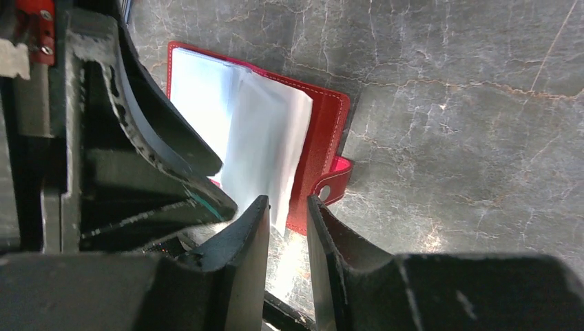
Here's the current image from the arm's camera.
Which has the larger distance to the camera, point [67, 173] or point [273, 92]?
Point [273, 92]
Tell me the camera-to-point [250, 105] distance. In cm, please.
About 19.9 cm
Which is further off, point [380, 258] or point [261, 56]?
Point [261, 56]
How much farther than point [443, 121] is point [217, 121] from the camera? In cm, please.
About 6.6 cm
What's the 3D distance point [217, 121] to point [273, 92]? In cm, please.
About 6.4 cm
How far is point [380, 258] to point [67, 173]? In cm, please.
About 10.6 cm
